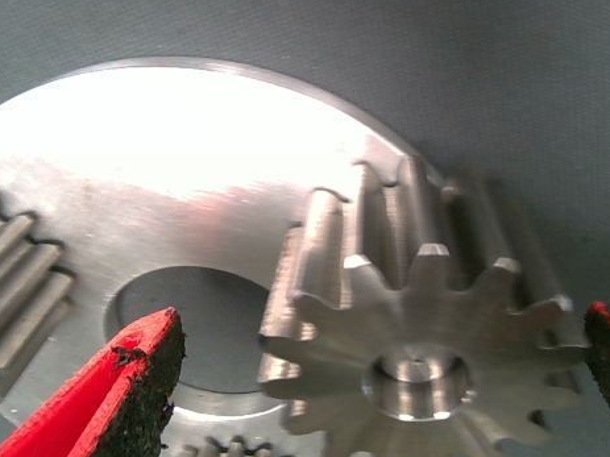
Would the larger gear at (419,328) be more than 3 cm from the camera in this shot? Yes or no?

yes

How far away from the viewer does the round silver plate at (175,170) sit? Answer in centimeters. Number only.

9.4

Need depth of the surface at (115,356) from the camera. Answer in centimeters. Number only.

8.6

